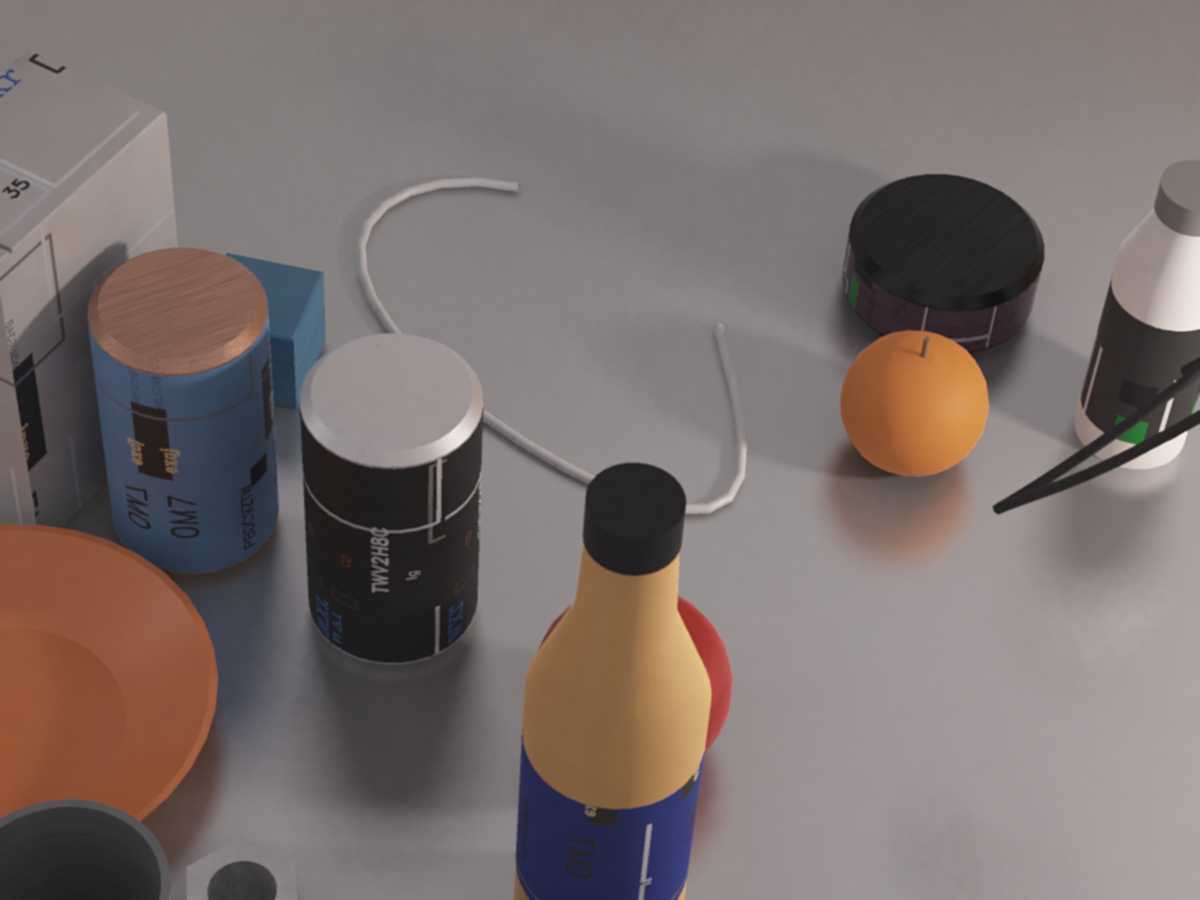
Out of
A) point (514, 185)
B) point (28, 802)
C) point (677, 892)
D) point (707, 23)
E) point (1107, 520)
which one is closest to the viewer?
point (677, 892)

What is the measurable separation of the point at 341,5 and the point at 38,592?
1.275 ft

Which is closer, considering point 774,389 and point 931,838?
point 931,838

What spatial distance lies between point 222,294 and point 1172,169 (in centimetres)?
36.9

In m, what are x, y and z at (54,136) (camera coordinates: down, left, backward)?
(-0.116, 0.202, -1.006)

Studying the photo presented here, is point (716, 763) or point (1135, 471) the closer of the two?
point (716, 763)

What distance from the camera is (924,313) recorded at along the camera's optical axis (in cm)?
115.3

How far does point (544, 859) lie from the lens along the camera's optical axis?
90.4cm

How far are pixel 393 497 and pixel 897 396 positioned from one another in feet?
0.75

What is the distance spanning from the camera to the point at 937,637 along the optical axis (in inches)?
42.08

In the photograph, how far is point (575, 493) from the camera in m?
1.11

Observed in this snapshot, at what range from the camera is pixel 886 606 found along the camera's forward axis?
107.8 cm

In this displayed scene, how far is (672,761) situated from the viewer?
2.815ft

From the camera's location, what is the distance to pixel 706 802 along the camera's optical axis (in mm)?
1011

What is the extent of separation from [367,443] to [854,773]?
0.23 meters

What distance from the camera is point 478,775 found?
1013 millimetres

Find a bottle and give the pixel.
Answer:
[615, 710]

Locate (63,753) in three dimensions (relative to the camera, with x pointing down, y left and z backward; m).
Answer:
(0.112, 0.199, -1.005)
